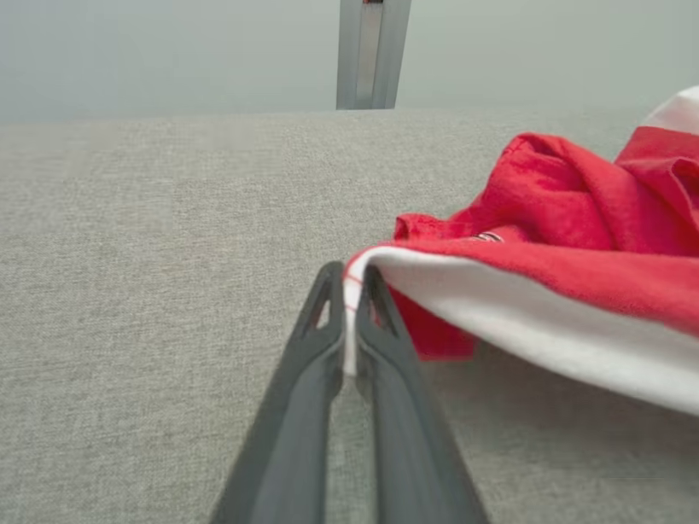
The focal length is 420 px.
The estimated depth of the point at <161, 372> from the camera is 5.8 in.
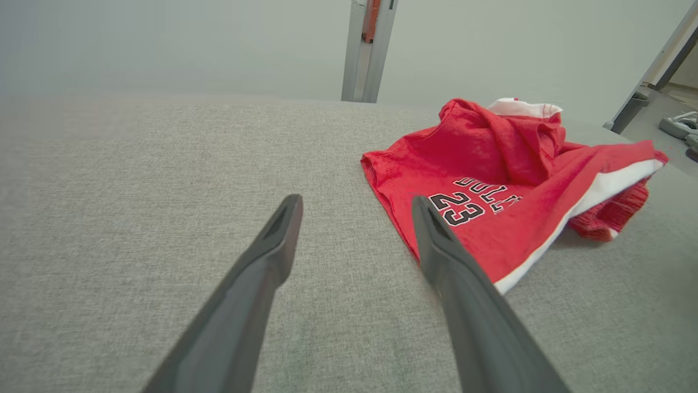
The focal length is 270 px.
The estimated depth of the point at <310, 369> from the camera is 5.3 in.
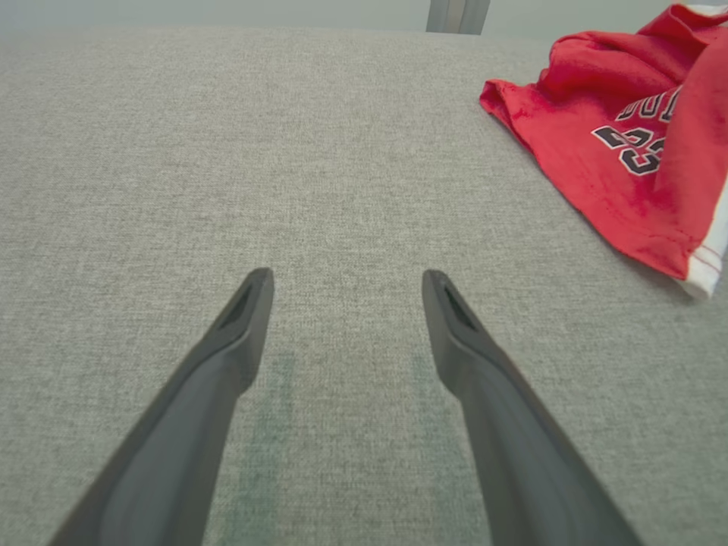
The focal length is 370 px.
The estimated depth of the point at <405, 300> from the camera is 5.7 in.
